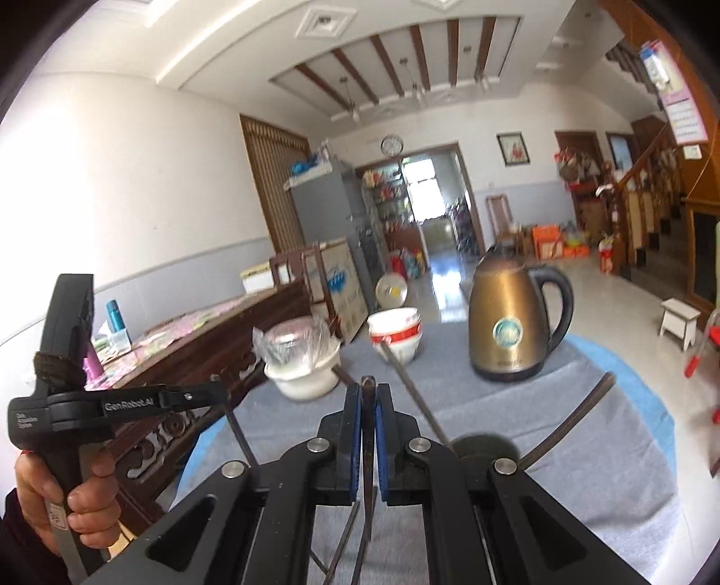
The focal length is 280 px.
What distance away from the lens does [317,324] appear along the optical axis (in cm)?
59.6

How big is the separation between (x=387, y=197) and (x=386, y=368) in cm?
441.5

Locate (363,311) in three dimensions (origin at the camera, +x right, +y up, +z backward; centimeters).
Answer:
(-1.0, 6.8, -285.6)

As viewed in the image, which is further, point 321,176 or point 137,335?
point 321,176

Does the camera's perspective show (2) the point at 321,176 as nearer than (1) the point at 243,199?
No

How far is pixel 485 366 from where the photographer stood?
46.2 centimetres

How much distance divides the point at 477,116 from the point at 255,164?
3.603 meters

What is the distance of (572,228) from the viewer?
342.1 centimetres

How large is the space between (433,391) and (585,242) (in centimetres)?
430.8

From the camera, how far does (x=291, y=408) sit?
0.568 metres

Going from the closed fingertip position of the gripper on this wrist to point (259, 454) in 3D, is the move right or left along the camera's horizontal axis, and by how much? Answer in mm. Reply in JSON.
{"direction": "left", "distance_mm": 192}

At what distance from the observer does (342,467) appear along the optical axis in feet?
0.242

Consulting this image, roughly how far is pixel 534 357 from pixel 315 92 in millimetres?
3592

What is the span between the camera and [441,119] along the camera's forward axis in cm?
359.2

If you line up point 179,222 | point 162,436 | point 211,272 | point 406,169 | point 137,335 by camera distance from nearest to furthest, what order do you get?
point 162,436, point 137,335, point 179,222, point 211,272, point 406,169

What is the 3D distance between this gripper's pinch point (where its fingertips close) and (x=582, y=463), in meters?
0.325

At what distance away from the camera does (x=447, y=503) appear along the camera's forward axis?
2.15 inches

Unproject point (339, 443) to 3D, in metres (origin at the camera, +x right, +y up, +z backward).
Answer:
(-0.008, -0.041, -0.084)

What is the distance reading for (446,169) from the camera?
4.128 m

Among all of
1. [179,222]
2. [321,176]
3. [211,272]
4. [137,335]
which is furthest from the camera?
[321,176]

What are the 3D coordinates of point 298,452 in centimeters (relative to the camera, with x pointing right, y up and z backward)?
(-2.0, -4.1, -7.6)

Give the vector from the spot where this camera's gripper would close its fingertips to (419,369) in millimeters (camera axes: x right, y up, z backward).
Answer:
(117, -75, -452)

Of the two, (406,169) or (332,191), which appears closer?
(332,191)

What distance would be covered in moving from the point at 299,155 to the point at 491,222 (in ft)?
10.394

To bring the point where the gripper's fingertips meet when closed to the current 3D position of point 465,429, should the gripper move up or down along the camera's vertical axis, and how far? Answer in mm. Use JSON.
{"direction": "down", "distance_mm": 133}

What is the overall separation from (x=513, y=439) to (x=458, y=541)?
0.356 meters

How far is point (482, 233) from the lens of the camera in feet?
13.712
